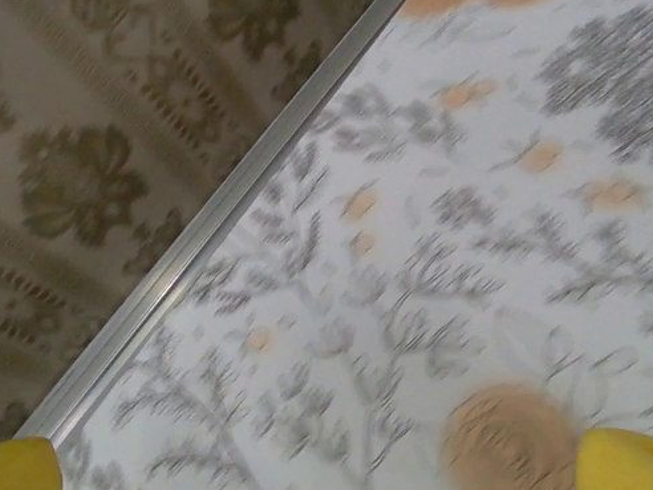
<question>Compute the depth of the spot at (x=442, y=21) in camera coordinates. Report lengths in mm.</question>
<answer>248</answer>
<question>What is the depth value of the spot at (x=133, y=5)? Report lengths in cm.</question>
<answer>24.5</answer>
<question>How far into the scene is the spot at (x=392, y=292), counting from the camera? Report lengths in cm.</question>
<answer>18.6</answer>
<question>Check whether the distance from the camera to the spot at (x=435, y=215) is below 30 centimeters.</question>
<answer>Yep.</answer>
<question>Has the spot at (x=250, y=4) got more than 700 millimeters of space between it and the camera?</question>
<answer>Nope.</answer>
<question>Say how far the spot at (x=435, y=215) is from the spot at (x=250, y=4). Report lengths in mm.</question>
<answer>176</answer>
